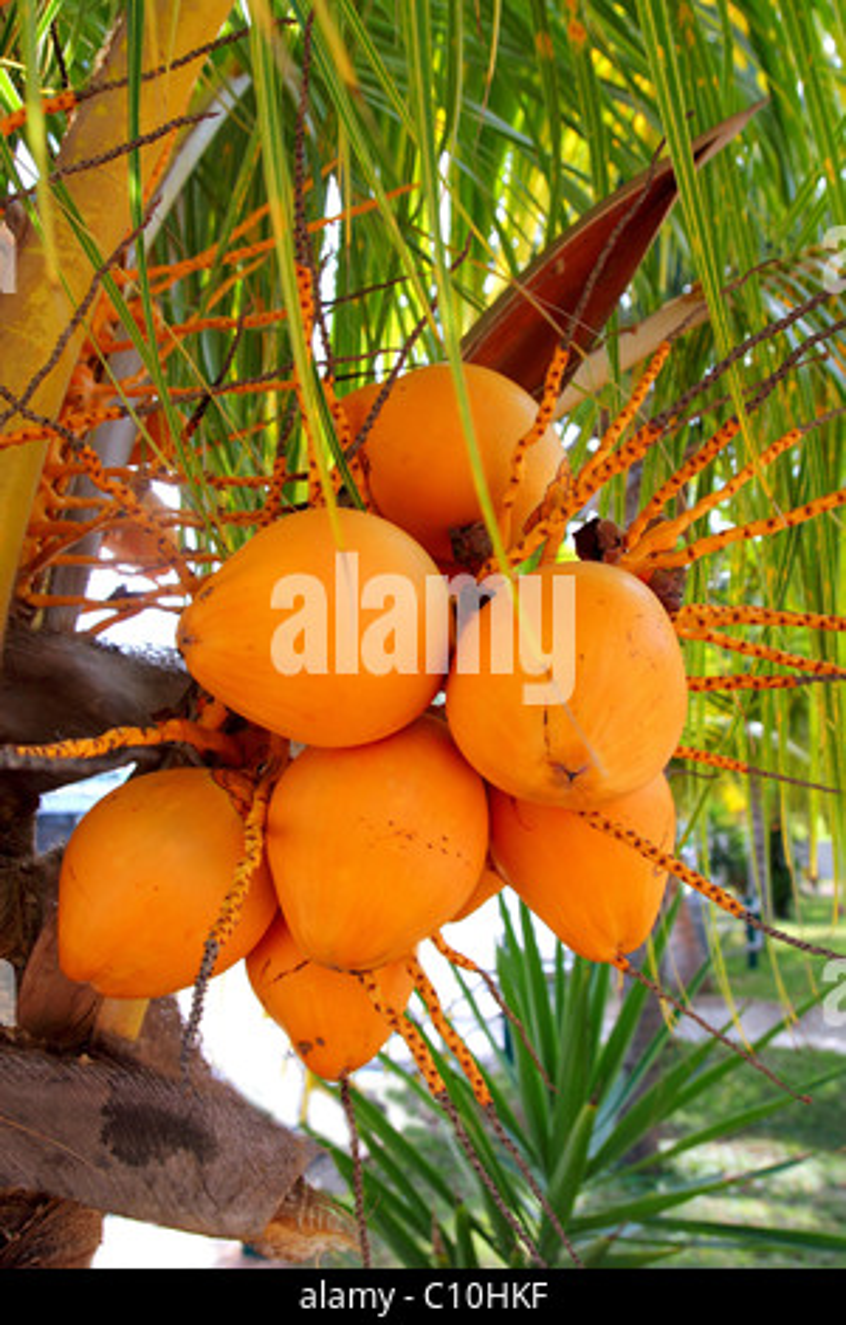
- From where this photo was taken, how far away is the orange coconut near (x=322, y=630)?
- That's 140.6 centimeters.
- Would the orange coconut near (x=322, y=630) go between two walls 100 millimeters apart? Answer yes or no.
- No.
